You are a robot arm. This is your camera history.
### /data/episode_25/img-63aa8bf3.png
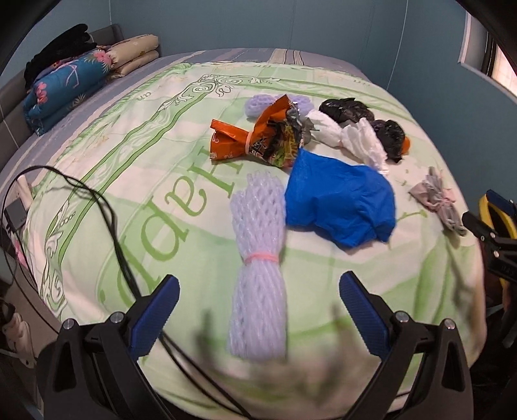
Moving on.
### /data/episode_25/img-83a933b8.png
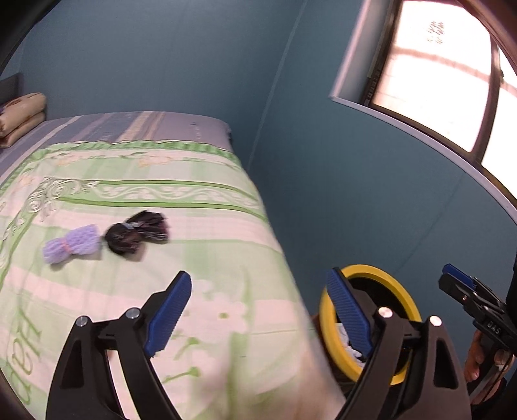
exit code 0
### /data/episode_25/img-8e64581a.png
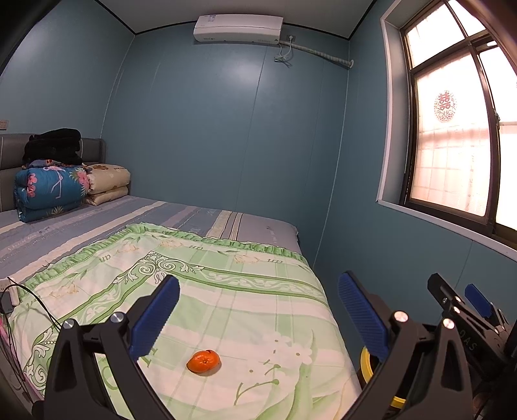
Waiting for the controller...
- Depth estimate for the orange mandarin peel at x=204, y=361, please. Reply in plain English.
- Estimated at 29.3 centimeters.
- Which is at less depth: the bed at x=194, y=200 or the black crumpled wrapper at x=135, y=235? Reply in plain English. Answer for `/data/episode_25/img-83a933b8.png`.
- Looks like the black crumpled wrapper.
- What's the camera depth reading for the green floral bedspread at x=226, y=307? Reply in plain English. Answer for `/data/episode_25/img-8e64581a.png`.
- Its depth is about 52.2 centimeters.
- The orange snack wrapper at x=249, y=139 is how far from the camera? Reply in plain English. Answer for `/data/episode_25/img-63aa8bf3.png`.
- Close to 23.0 centimeters.
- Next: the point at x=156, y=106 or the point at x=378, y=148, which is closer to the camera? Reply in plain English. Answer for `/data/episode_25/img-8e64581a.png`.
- The point at x=378, y=148, by the look of it.
